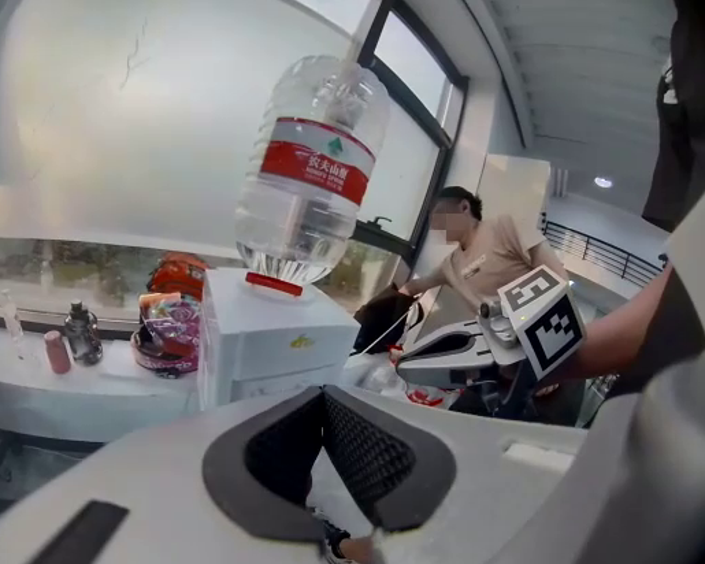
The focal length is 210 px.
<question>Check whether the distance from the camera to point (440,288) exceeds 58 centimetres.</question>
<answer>yes</answer>
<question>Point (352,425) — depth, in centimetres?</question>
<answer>7.4 centimetres</answer>
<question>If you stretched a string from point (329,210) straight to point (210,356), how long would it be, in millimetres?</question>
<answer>348 millimetres</answer>
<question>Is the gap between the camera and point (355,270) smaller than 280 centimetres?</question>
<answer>yes</answer>
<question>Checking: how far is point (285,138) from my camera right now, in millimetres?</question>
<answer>278 millimetres</answer>
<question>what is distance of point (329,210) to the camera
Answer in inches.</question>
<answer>13.3 inches</answer>
